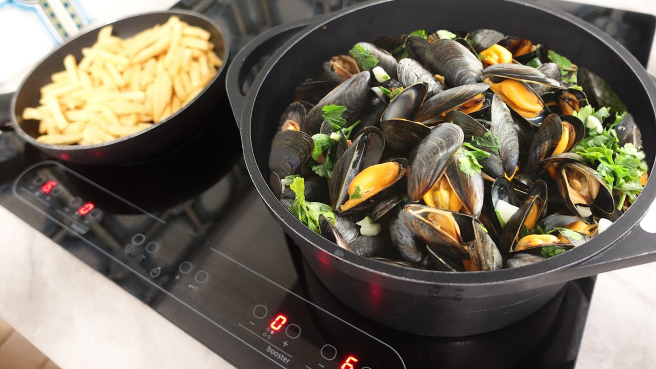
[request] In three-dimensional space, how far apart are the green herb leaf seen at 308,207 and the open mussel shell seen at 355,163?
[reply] 4.5 centimeters
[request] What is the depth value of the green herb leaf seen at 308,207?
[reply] 36.3 centimeters
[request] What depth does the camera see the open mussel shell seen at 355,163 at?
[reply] 36.6 centimeters
